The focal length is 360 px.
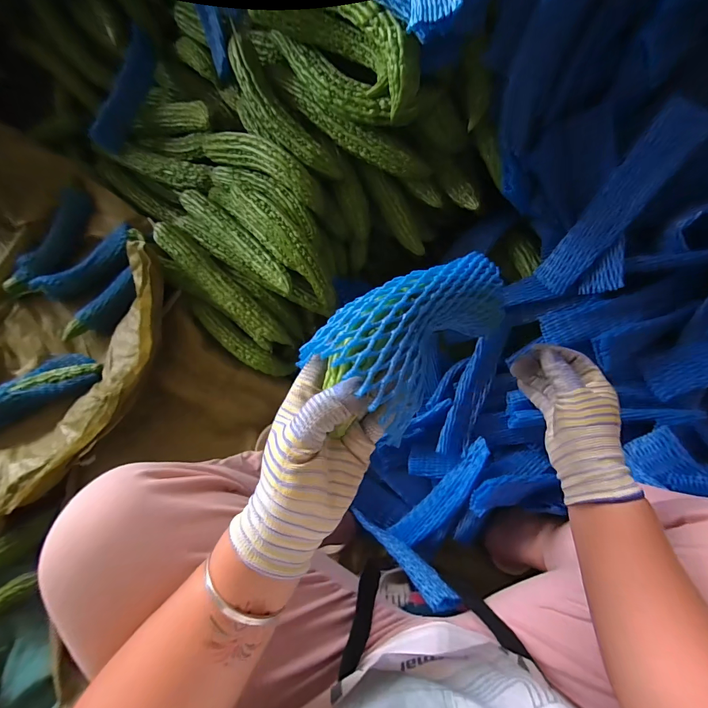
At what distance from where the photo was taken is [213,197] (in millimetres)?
643

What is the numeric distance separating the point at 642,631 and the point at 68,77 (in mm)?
1242

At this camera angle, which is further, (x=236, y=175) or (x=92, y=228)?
(x=92, y=228)

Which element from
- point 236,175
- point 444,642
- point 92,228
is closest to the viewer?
point 444,642

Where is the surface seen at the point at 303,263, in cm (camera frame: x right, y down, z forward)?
(-7.2, -12.8, 50.4)

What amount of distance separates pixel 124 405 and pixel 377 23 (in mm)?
673

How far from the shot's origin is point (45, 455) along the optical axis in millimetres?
626

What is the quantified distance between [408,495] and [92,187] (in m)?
0.896

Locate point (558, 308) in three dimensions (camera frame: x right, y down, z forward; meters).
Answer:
(0.313, -0.070, 0.553)

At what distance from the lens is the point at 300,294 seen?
59.2cm

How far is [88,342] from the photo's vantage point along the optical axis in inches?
28.70

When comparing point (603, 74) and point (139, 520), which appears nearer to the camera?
point (139, 520)

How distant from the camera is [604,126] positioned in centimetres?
44.7

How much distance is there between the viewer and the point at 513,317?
574 millimetres

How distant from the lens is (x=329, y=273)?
1.814ft

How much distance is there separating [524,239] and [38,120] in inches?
40.90

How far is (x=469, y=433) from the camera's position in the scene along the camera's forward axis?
0.554 metres

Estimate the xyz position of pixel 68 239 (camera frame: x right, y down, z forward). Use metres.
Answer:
(-0.618, -0.247, 0.754)

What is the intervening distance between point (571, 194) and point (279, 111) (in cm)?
43.2

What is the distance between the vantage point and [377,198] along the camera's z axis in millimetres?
562

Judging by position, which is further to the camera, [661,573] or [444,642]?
[444,642]

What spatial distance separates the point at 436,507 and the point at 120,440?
556 millimetres

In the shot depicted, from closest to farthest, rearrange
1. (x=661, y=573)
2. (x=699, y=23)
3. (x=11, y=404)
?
(x=661, y=573)
(x=699, y=23)
(x=11, y=404)
